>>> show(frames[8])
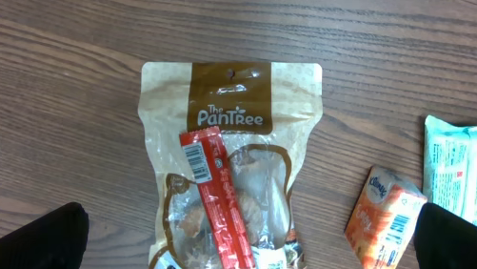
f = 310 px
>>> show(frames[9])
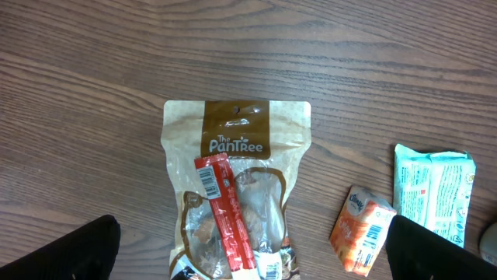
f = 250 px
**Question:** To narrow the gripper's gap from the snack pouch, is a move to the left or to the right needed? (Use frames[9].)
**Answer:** right

